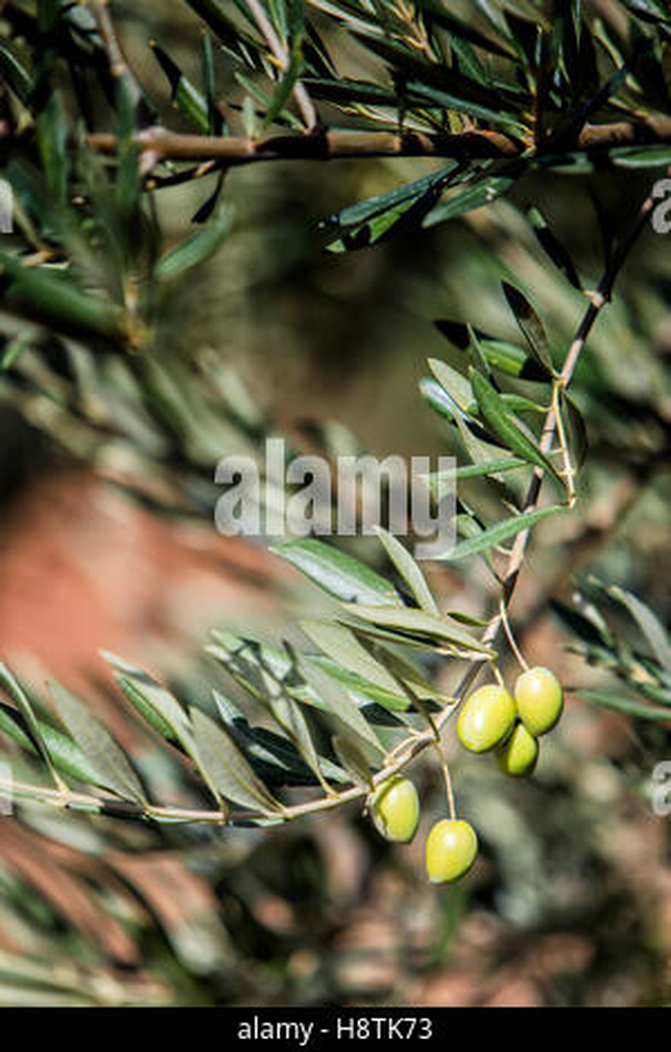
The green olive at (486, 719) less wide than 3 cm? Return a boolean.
True
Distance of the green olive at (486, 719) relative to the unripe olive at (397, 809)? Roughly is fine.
4 cm
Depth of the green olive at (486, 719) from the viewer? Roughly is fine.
44 cm
